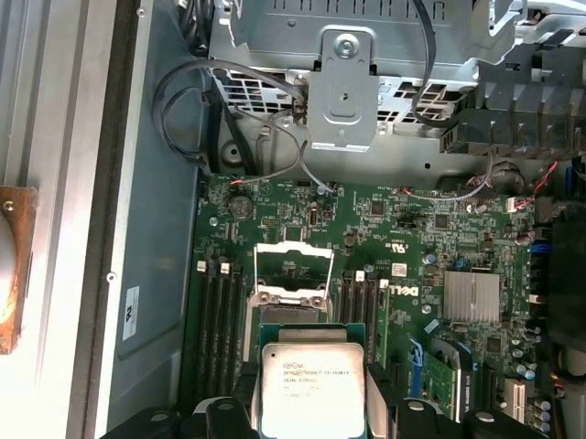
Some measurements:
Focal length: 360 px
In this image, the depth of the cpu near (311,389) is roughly 5.7 in.
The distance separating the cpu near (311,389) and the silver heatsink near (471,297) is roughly 8.7 in.
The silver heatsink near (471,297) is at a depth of 12.3 in.
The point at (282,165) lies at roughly 13.7 in from the camera.
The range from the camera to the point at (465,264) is 12.7 in.
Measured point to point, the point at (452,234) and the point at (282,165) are 6.7 in apart.
